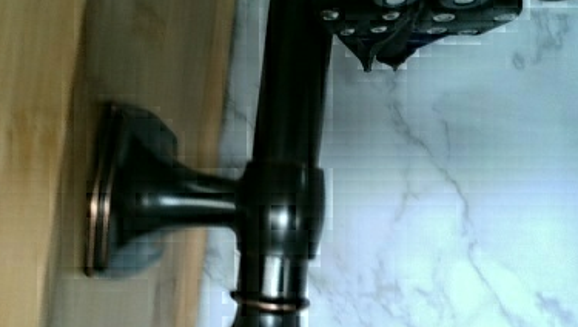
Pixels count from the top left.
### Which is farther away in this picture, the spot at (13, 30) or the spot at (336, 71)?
That would be the spot at (336, 71).

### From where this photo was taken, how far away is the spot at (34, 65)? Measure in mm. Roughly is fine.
107 millimetres or so.

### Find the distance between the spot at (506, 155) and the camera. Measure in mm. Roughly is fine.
Close to 211 millimetres.

